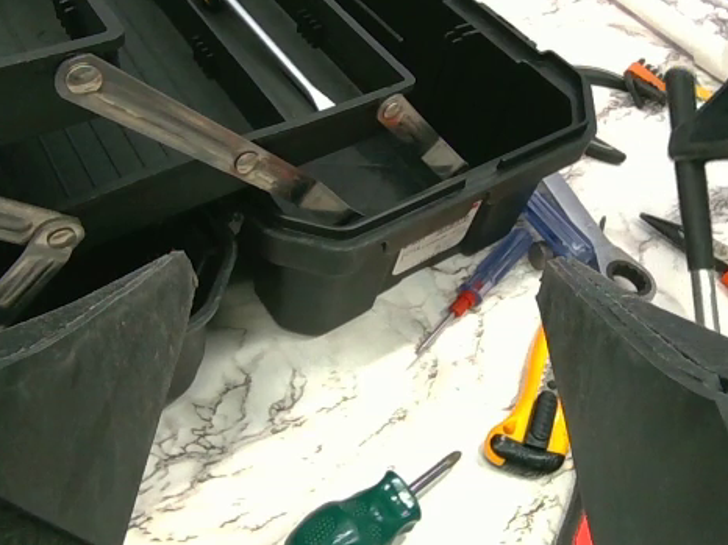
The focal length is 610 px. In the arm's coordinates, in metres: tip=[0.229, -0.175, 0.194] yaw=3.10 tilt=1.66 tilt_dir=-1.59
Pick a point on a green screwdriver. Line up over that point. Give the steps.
Green screwdriver: at (360, 527)
Going straight down, the gripper lands at: (307, 515)
Gap right in the picture ≈ 0.021 m
Gap up in the picture ≈ -0.012 m
Picture right, in the arm's axes = (cos(yaw), sin(yaw)) = (cos(3.10), sin(3.10)) = (-0.999, 0.042)
Picture up, in the arm's axes = (-sin(yaw), cos(yaw)) = (-0.042, -0.999)
Move = gap right * picture right + gap up * picture up = 0.021 * (-0.999, 0.042) + (-0.012) * (-0.042, -0.999) = (-0.020, 0.013) m
Target = tip + move = (0.229, -0.175) + (-0.020, 0.013) = (0.209, -0.162) m
Distance to move = sqrt((-0.020)^2 + 0.013^2) = 0.024 m
Lined up before moving (within 0.02 m)? 0.024 >= 0.02, so no
